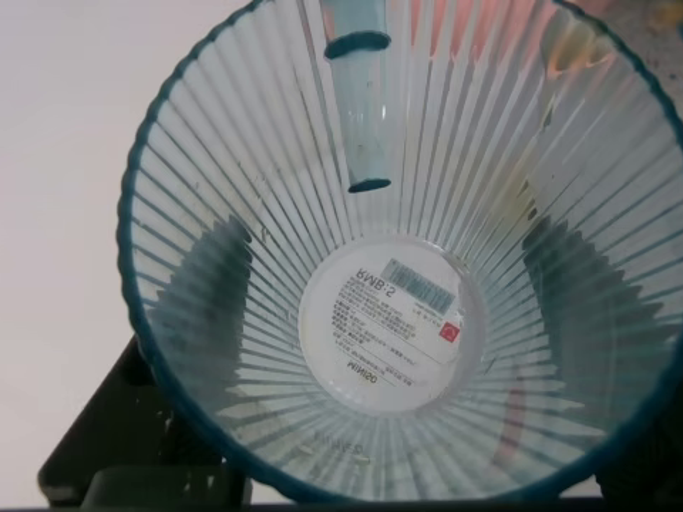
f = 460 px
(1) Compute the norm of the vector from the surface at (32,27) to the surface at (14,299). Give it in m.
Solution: about 0.176 m
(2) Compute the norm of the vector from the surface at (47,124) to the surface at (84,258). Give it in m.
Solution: about 0.090 m
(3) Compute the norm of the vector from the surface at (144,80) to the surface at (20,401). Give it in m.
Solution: about 0.225 m
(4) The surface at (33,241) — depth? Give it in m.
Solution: about 0.301 m
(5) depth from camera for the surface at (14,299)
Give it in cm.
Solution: about 30.1 cm
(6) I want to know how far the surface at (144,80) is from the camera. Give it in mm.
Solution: about 296 mm
